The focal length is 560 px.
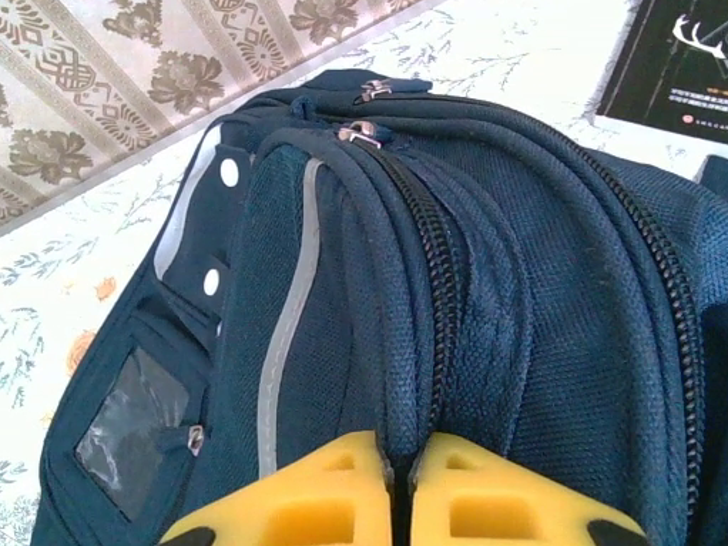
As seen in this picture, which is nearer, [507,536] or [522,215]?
[507,536]

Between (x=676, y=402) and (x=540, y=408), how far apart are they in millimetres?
21

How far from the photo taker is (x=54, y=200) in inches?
20.99

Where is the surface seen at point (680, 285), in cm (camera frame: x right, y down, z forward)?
(5.2, 0.2, 8.9)

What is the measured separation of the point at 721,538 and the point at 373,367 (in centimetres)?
5.9

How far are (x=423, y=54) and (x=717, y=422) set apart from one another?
0.431 meters

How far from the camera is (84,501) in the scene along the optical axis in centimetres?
37.3

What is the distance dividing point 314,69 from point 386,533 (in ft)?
1.624

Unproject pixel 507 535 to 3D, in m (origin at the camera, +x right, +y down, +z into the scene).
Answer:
(0.019, 0.034, 0.071)

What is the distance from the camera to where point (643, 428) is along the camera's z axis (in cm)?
8.3

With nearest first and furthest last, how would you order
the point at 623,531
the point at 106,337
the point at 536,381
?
the point at 623,531, the point at 536,381, the point at 106,337

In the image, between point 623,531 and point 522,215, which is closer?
point 623,531

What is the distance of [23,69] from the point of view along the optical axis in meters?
0.434

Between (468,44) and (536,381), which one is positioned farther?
(468,44)

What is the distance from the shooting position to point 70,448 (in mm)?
392

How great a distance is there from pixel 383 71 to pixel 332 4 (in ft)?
0.268

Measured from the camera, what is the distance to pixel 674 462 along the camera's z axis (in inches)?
3.23

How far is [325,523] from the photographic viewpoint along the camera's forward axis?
7.2 centimetres

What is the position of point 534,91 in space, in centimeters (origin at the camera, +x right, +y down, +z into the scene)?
(13.4, -14.2, 42.4)

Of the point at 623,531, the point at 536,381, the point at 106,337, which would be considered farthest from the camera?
the point at 106,337

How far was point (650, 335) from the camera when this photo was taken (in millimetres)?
86

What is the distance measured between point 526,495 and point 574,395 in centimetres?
2.7

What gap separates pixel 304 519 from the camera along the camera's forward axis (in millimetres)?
72
